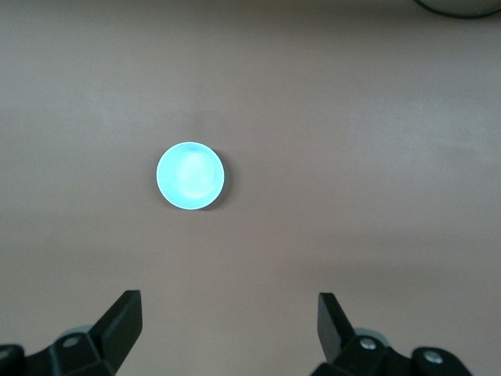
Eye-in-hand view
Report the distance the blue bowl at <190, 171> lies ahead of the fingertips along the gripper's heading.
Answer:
About 0.419 metres.
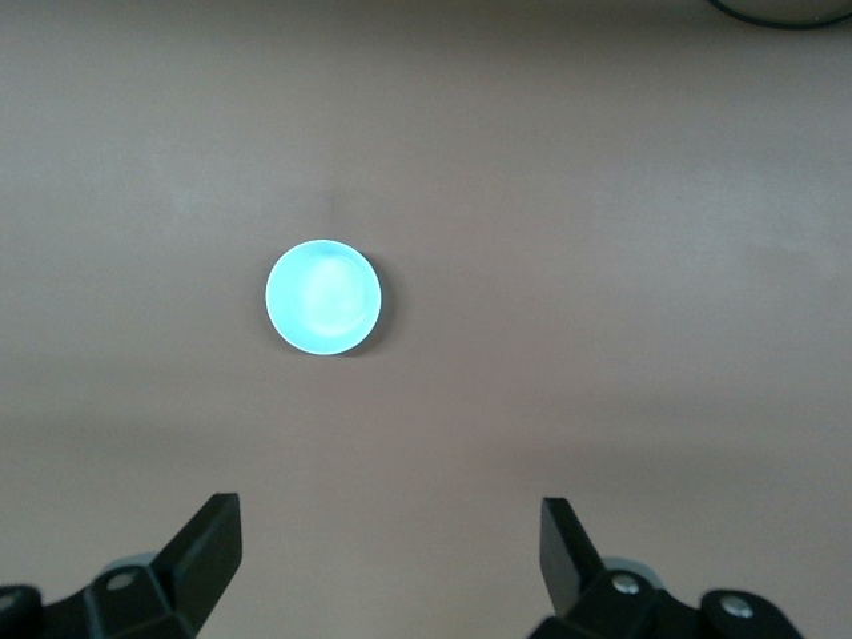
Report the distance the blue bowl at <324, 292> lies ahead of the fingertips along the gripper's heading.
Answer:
About 0.417 metres.
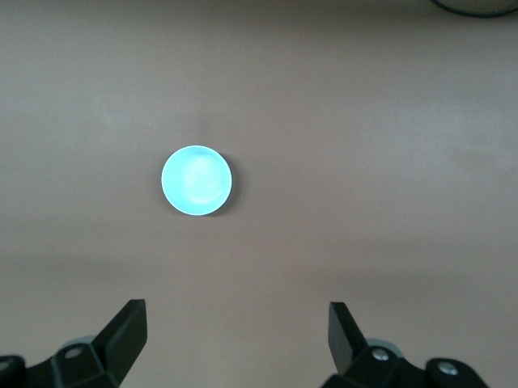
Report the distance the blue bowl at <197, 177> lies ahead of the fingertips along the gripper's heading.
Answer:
About 0.417 metres.
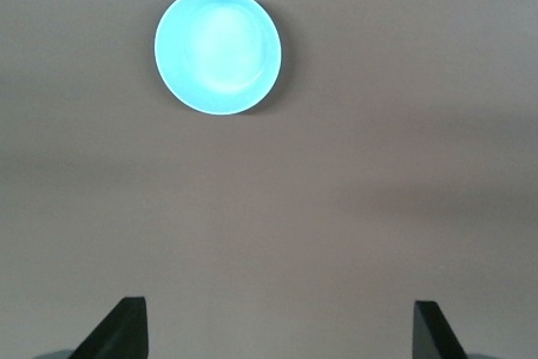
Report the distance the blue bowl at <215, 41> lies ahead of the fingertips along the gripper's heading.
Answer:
About 0.319 metres.
